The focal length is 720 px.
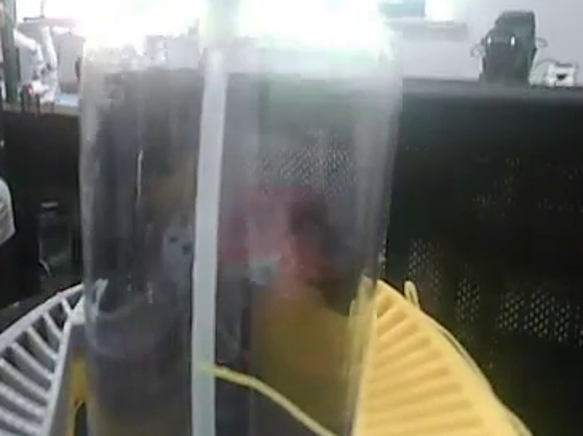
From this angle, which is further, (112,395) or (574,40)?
(574,40)

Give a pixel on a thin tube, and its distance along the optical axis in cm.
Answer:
[205, 321], 9.2 cm

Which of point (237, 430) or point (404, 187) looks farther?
point (404, 187)

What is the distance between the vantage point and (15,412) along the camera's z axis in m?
0.09

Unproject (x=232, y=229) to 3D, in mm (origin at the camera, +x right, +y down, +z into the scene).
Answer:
(-7, 1, 89)

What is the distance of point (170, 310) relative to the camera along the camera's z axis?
0.304 feet

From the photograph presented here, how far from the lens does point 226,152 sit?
0.09 metres

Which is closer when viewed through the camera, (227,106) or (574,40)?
(227,106)

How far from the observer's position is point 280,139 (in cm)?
8.7

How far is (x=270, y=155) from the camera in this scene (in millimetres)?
87

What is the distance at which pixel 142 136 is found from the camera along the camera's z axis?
0.09 metres

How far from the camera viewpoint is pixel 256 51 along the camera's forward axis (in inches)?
3.27

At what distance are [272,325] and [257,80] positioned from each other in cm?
3.1

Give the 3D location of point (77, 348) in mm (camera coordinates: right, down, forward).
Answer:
(-32, 20, 108)

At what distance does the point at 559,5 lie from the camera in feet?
6.68

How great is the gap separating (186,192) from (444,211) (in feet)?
1.02

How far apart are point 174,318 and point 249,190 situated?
0.065 ft

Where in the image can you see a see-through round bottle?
(240, 194)
